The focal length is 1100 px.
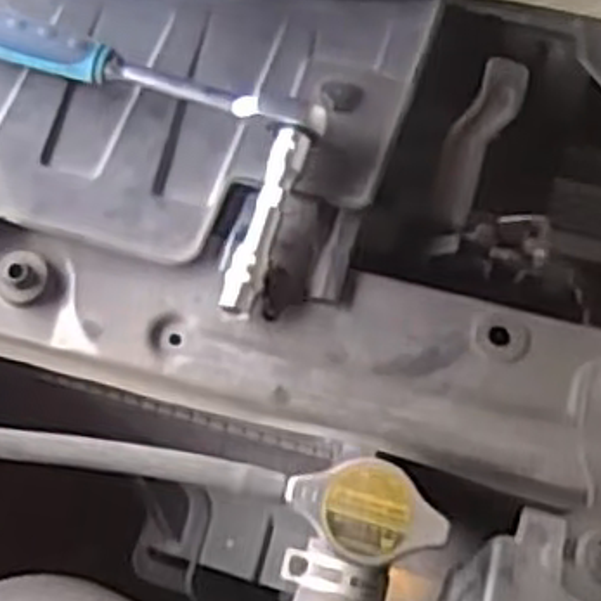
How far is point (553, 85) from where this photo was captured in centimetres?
59.7

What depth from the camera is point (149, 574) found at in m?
0.728

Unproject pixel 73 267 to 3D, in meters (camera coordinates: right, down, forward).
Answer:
(-0.105, -0.015, 0.504)

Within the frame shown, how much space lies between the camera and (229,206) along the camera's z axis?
514 millimetres

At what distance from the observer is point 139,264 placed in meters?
0.508

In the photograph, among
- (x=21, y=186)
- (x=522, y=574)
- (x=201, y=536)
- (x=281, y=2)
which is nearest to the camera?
(x=522, y=574)

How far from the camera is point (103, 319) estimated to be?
19.49 inches

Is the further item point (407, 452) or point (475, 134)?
point (475, 134)

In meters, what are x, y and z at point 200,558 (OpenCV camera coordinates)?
(-0.060, 0.151, 0.657)

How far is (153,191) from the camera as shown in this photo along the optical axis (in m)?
0.515

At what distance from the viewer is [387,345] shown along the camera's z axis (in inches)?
19.42

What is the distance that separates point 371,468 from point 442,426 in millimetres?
38

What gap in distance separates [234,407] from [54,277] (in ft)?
0.333

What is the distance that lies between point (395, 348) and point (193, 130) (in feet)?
0.479

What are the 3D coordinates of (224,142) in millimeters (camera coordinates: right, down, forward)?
(-37, -77, 533)

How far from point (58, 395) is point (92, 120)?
0.153 metres

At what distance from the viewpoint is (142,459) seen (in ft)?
1.573

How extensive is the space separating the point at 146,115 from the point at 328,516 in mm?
213

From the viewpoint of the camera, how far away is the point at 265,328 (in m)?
0.494

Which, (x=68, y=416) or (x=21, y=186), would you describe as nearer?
(x=21, y=186)

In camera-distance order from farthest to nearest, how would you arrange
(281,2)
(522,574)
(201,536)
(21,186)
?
(201,536), (281,2), (21,186), (522,574)

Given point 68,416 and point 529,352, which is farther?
point 68,416

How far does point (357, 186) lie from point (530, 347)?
0.108 metres
